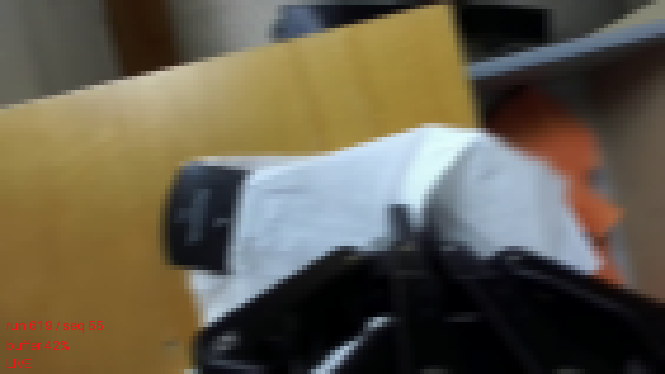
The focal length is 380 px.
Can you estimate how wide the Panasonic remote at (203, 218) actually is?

~3.3 centimetres

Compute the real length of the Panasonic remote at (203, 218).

~5.0 centimetres

